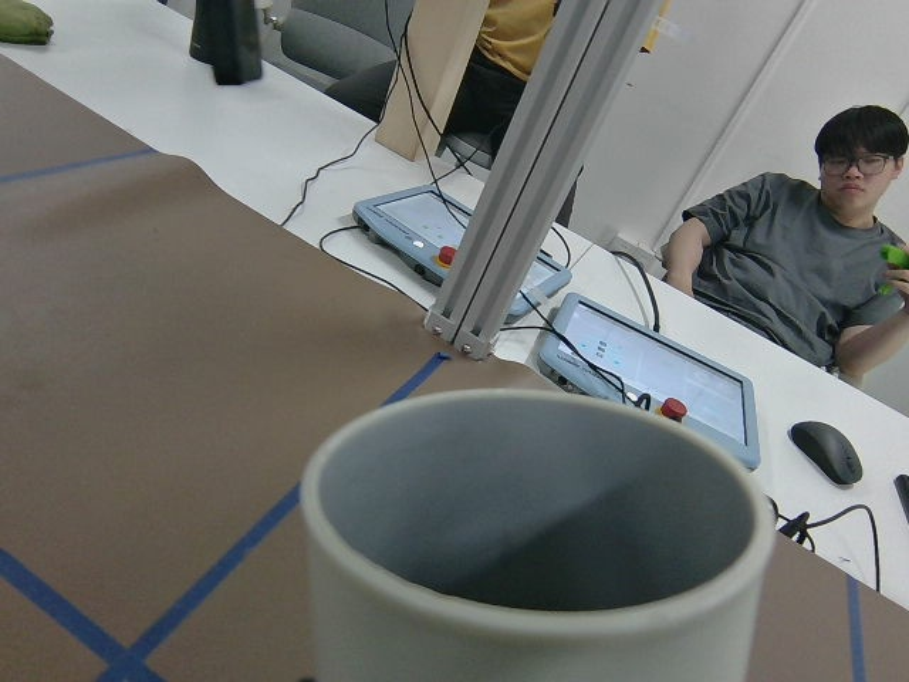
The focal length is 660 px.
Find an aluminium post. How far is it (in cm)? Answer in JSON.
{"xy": [541, 171], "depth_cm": 51.6}
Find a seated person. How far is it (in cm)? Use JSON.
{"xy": [811, 256], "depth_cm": 162.5}
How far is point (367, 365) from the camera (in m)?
0.556
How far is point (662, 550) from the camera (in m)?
0.136
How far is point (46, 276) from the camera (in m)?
0.503
